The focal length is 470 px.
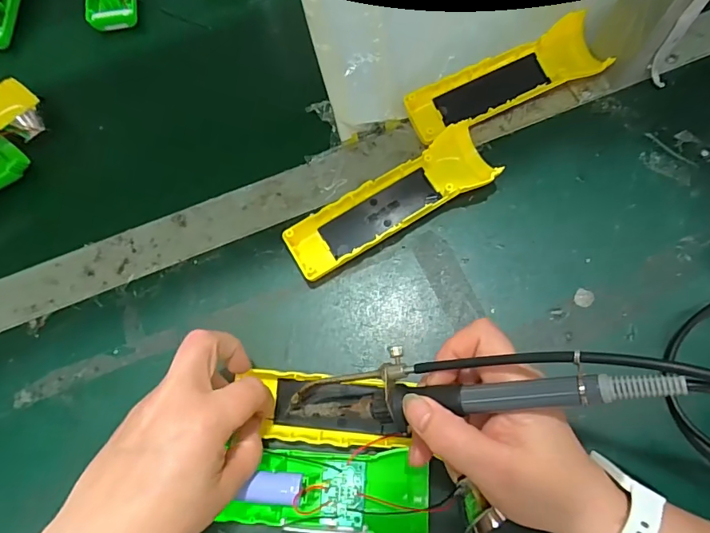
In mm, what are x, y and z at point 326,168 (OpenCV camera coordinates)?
(-22, -78, 368)

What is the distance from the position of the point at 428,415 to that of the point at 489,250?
0.516 feet

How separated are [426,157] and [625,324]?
0.187 meters

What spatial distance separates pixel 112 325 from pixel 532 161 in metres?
0.342

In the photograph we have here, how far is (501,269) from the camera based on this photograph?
342 mm

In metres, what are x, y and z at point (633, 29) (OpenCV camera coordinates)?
(0.205, -0.174, 0.332)

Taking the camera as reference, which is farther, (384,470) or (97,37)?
(97,37)

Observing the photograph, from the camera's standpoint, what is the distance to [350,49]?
0.354 m

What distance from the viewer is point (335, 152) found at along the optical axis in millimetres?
373

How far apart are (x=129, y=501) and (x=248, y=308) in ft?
0.493

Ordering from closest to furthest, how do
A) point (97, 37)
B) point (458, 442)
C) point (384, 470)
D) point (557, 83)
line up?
1. point (458, 442)
2. point (384, 470)
3. point (557, 83)
4. point (97, 37)

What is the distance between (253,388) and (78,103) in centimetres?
35.4

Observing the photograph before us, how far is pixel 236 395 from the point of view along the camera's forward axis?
0.260 metres

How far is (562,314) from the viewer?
1.081 ft

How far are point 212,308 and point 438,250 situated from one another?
0.565 feet

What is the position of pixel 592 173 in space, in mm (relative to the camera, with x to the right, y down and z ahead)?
(186, -73, 357)

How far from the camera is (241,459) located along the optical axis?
0.266 meters

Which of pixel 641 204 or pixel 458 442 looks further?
pixel 641 204

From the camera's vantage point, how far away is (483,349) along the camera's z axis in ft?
0.780

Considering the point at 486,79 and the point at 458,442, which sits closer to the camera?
the point at 458,442

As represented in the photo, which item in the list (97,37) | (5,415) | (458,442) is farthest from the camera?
(97,37)

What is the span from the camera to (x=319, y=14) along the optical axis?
342mm

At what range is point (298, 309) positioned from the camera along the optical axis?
342 millimetres
